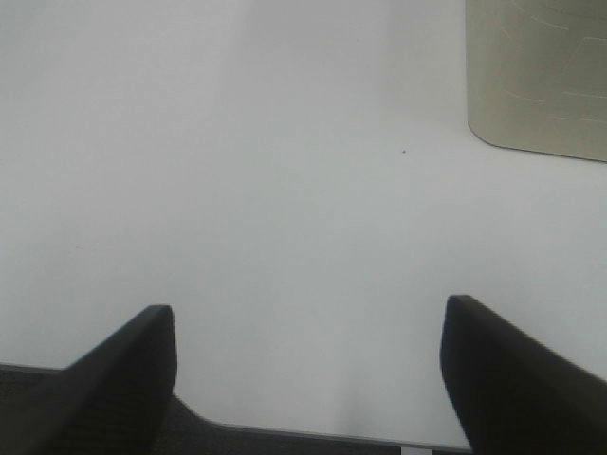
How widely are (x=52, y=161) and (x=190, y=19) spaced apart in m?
0.227

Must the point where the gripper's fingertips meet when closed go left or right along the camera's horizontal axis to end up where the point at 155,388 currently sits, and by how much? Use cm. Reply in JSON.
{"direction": "left", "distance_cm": 3.3}

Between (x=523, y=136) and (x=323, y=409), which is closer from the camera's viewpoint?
(x=323, y=409)

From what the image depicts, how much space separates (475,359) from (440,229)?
30.7 centimetres

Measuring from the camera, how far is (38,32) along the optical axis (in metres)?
0.518

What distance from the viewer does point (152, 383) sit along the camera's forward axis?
102mm

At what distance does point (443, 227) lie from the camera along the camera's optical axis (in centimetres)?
39.8

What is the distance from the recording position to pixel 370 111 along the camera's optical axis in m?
0.470

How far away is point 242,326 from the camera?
0.346 metres

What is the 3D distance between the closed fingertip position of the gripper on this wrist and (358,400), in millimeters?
225

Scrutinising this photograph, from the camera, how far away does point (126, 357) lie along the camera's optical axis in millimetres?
91

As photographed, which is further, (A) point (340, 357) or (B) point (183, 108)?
(B) point (183, 108)

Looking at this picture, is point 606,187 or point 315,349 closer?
point 315,349

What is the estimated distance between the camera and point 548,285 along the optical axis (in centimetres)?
37.1

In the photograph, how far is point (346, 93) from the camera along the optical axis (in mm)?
483

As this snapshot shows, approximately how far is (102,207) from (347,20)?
34.2cm

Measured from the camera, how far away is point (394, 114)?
1.539ft

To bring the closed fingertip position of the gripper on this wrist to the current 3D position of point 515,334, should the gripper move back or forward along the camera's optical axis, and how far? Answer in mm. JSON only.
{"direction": "back", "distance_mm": 24}

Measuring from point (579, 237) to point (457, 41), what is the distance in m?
0.258

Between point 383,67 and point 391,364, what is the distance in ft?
1.025

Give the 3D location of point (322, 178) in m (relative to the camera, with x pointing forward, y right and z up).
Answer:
(0.423, 0.017, 0.029)

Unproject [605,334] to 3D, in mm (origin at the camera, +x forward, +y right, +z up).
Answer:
(350, 221, -90)

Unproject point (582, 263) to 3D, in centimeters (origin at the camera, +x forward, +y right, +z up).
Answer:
(38.2, 22.2, -4.2)

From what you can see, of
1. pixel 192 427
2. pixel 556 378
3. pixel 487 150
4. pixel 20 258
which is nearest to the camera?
pixel 556 378

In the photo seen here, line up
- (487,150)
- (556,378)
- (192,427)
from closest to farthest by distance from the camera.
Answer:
(556,378)
(192,427)
(487,150)

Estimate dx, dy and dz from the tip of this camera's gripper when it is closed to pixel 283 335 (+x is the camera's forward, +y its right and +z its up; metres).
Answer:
(0.223, -0.015, -0.058)

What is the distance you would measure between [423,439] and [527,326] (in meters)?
0.116
